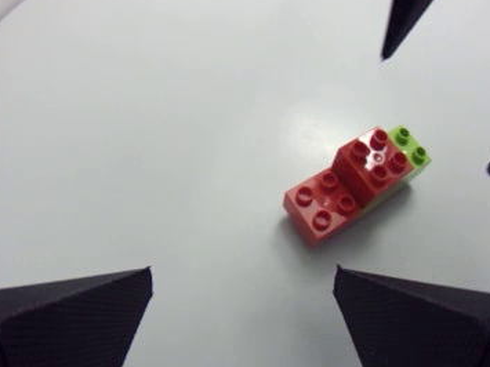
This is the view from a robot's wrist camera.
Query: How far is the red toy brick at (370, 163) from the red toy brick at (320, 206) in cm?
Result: around 3.4cm
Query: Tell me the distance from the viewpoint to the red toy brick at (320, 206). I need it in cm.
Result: around 16.0cm
